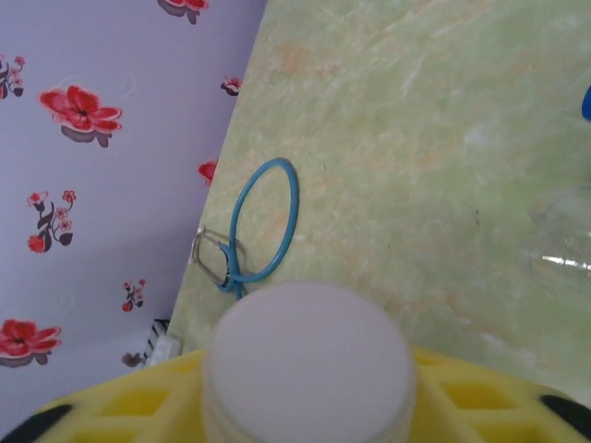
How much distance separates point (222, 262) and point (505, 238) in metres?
0.405

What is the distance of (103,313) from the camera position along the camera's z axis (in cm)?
67.0

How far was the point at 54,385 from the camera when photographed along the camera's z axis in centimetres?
65.0

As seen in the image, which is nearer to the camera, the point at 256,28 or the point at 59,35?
the point at 59,35

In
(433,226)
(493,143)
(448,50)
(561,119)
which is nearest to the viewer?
(561,119)

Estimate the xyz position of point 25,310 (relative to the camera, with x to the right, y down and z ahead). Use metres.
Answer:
(-0.461, 0.149, 0.600)

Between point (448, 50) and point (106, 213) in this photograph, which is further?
point (106, 213)

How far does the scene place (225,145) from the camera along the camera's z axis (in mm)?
644

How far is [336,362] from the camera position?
65 millimetres

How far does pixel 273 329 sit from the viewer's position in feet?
0.230

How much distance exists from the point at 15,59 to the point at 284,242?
49.4cm

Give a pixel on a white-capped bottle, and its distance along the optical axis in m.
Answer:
[309, 360], 0.066 m

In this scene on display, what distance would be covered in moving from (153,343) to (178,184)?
1.048 feet

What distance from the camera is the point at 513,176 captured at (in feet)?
0.804

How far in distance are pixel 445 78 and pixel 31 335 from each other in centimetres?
73.4

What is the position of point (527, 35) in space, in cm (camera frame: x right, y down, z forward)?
(16.8, -13.6, 25.9)

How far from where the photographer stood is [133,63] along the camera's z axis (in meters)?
0.613

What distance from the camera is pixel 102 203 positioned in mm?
632
